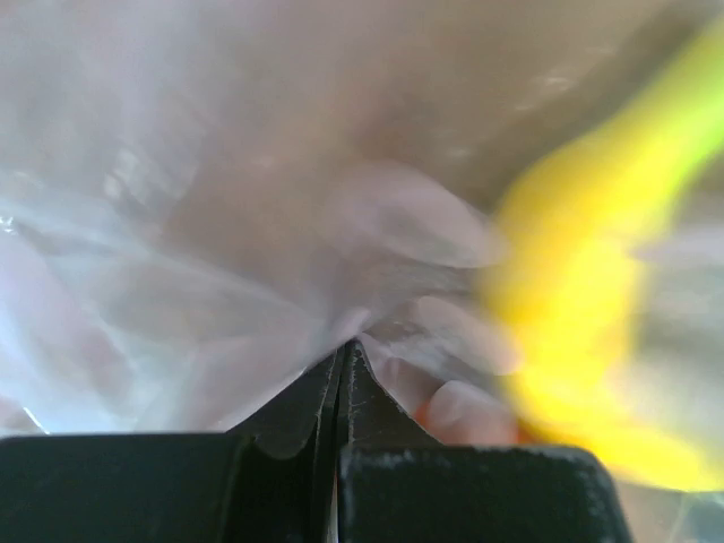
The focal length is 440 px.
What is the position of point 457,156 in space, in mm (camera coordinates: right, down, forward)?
(19, -26, 95)

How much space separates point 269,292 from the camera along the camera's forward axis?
124mm

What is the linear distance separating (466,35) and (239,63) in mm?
43

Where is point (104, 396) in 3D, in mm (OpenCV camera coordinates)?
(-89, 41, 146)

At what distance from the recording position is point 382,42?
0.081 metres

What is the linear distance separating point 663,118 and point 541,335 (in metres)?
0.055

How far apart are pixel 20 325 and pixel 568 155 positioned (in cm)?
15.6

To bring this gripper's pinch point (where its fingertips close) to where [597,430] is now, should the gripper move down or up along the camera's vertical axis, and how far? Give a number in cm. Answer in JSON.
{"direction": "down", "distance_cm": 1.8}

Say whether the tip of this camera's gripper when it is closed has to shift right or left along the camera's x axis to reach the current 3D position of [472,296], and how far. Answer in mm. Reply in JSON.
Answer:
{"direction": "right", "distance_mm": 34}

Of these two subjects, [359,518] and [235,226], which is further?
[235,226]

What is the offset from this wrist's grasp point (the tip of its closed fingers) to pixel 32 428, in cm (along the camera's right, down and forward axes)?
(-10.7, 2.8, 0.1)

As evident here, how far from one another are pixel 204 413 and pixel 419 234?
95mm

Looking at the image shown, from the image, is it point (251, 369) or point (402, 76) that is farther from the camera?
point (251, 369)

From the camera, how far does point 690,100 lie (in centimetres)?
7.7

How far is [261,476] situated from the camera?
4.2 centimetres

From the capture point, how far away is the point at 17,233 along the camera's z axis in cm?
11.3

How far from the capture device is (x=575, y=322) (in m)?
0.107

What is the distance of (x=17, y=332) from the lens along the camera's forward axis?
133 mm

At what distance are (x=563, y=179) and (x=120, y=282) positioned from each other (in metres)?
0.117

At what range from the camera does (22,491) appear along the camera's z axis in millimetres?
31

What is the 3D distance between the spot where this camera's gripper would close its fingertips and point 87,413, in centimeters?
9.2

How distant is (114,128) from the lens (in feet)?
0.312

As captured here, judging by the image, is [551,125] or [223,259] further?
[223,259]

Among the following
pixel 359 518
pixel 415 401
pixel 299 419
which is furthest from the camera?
pixel 415 401

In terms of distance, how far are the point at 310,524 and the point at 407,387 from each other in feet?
0.249

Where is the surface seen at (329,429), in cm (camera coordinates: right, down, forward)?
(-0.7, 2.8, 7.9)

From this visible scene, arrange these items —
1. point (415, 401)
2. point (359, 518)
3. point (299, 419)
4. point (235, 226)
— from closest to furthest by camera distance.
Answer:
point (359, 518) → point (299, 419) → point (235, 226) → point (415, 401)
